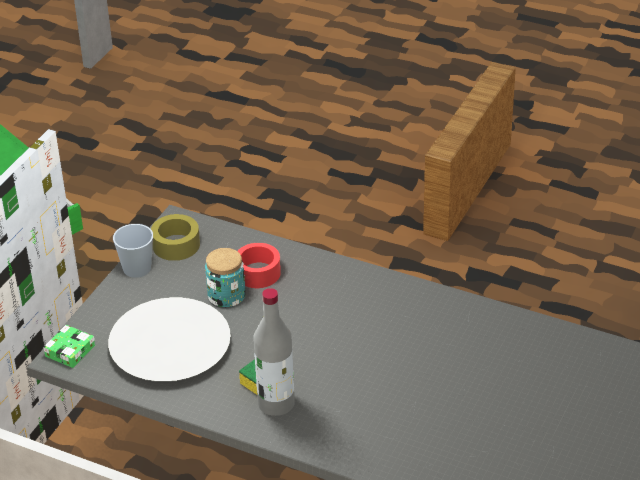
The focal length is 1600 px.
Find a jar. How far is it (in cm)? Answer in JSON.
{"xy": [225, 277], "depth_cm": 347.3}
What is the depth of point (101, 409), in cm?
432.4
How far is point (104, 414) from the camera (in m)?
4.310
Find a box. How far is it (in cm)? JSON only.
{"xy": [69, 346], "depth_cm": 340.8}
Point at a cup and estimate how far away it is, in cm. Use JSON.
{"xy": [134, 249], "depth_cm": 354.8}
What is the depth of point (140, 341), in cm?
345.1
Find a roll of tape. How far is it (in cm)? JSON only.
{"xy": [178, 245], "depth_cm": 363.3}
